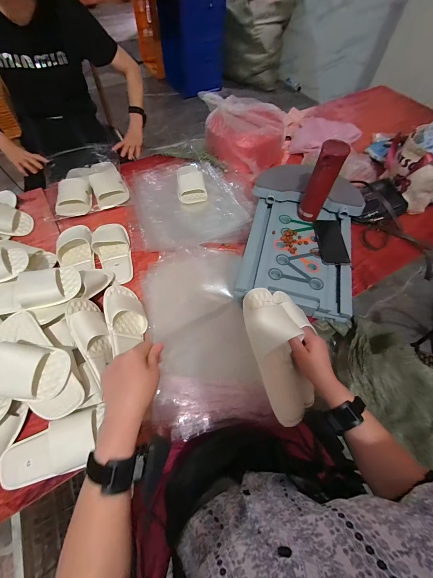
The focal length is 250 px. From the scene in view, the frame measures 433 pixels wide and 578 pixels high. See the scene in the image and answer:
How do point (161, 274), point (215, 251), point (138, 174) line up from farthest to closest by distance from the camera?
point (138, 174) → point (215, 251) → point (161, 274)

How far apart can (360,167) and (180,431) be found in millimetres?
1145

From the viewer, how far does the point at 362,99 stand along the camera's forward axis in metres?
1.48

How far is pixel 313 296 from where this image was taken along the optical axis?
660 mm

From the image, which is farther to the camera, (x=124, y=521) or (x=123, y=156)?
(x=123, y=156)

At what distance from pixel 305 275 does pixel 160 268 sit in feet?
1.31

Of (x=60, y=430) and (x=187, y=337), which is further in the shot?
(x=187, y=337)

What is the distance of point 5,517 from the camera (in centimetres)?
45.3

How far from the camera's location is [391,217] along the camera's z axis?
86.7 cm

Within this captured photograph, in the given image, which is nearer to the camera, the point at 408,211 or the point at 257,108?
the point at 408,211

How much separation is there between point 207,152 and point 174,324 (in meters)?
0.76

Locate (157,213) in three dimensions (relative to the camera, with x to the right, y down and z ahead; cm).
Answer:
(-20.5, -26.3, 86.9)

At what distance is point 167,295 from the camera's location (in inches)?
25.56

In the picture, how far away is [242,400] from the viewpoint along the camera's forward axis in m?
0.54

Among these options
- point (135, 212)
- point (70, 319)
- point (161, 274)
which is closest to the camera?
point (70, 319)

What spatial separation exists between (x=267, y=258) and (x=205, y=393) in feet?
1.29

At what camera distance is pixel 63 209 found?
0.85 m

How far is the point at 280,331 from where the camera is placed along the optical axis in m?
0.48

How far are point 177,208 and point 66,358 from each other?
601 millimetres

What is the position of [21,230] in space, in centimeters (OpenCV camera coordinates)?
(-63.0, -18.9, 80.7)

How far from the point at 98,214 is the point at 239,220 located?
492 mm

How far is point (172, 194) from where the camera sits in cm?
91.9

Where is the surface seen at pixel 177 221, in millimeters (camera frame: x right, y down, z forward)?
(-134, -228, 845)
